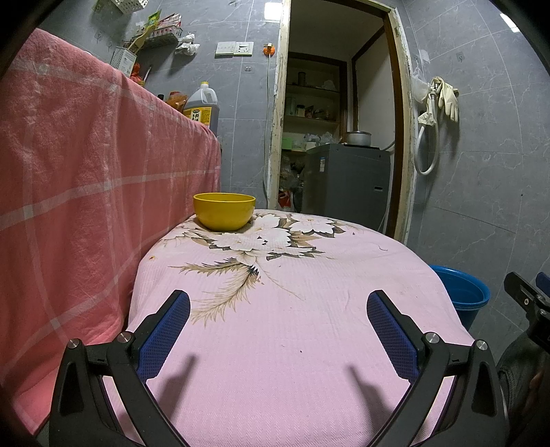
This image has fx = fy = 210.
Input: How far back from the lens is the yellow bowl seen at (224, 210)? Round it. Answer in a sentence.
Output: The depth is 40cm.
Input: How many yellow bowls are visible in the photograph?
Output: One
Input: Can you tell me whether the spot at pixel (245, 149) or the spot at pixel (333, 195) is closer to the camera? Answer in a sentence.
Output: The spot at pixel (245, 149) is nearer the lens.
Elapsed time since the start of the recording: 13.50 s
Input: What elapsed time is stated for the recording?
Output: The stated elapsed time is 13.50 s.
Input: How far is the worktop seen at (292, 344) from the yellow bowl seen at (224, 210)? Round it. Answer in a sentence.
Output: I get 31cm.
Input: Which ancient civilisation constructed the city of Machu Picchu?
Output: The Inca civilisation
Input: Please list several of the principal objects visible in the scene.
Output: Bowl, tablecloth, basin, gloves, bottle, pot
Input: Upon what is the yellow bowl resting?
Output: The yellow bowl is resting on the table covered with a pink floral cloth.
Input: More than 7cm between the camera and the worktop seen at (292, 344)?
Output: yep
